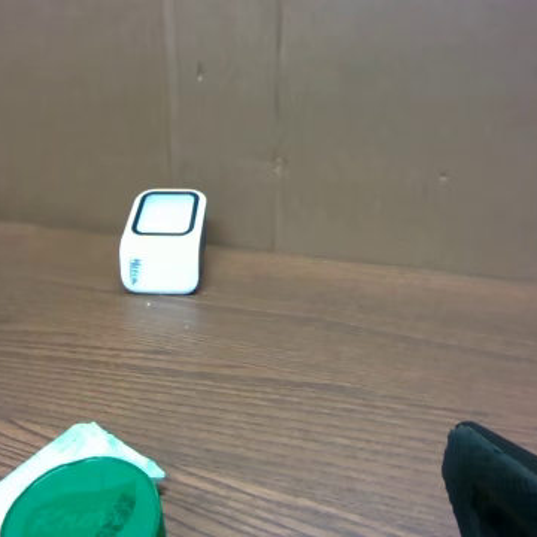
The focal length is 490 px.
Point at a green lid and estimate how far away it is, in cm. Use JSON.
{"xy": [91, 498], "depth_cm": 20.9}
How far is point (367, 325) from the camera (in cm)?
48.1
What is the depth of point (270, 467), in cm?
32.3
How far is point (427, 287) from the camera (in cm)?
55.1
